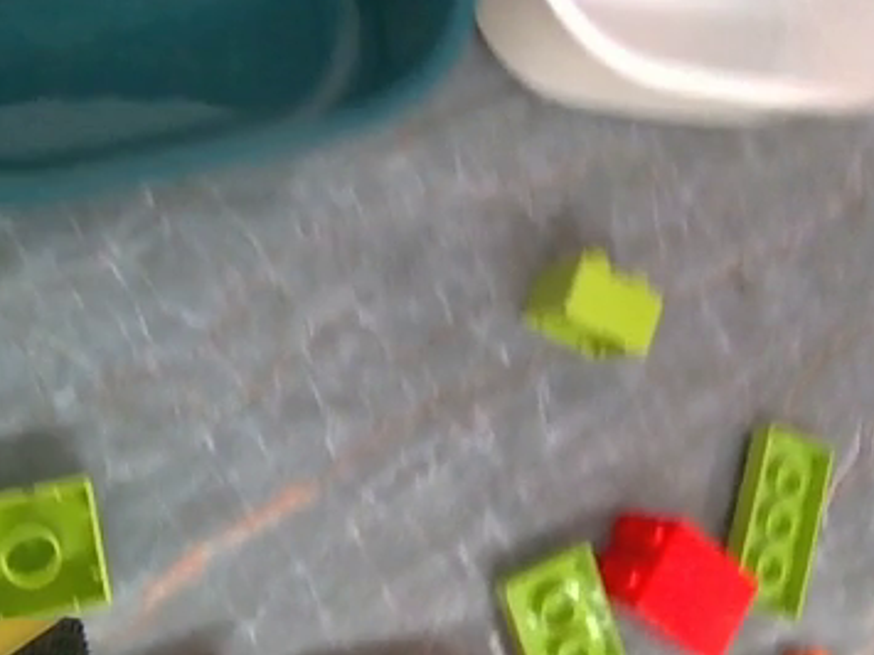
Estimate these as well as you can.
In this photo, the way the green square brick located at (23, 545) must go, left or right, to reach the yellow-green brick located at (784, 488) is right.
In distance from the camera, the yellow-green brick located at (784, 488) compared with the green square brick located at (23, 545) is farther.
